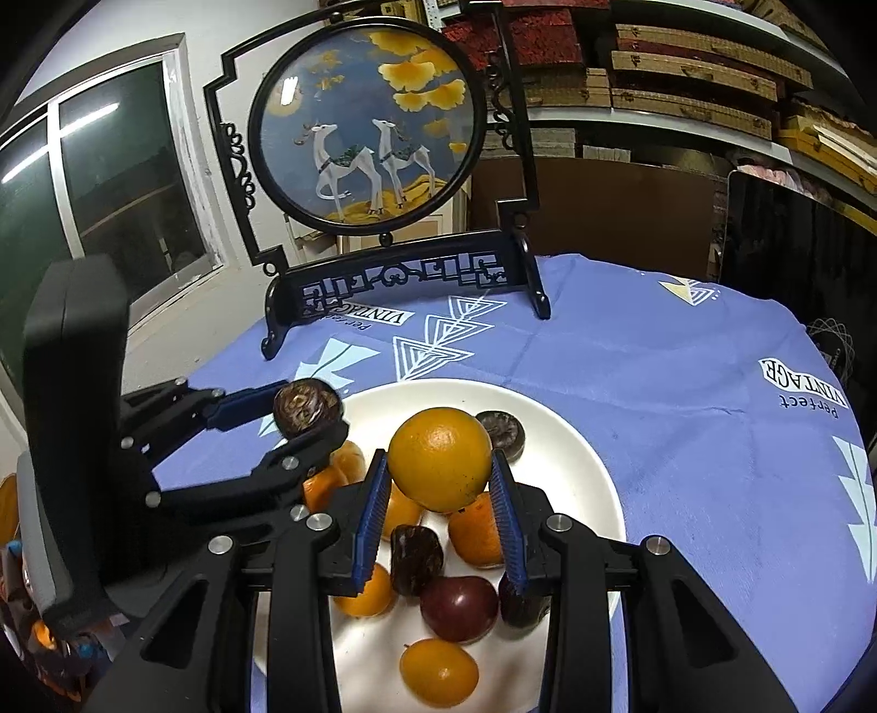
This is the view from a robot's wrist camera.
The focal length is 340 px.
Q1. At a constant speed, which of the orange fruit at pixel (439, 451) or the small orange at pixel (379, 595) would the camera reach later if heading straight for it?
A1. the small orange

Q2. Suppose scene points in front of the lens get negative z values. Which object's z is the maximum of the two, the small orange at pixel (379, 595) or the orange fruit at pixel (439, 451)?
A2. the orange fruit

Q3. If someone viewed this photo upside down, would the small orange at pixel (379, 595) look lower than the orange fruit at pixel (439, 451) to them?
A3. no

